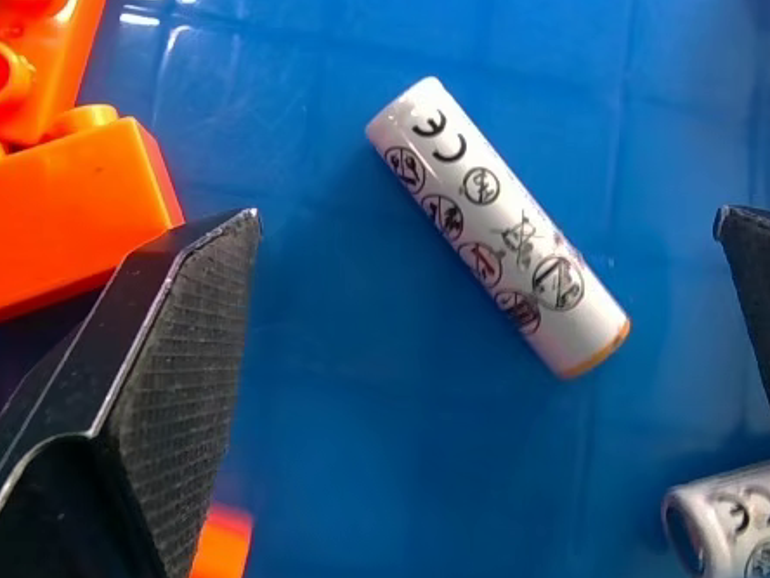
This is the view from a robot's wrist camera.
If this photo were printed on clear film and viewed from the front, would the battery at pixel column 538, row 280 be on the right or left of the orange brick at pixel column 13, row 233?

Right.

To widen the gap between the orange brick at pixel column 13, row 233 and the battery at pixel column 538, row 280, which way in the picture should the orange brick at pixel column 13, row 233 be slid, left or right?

Left.

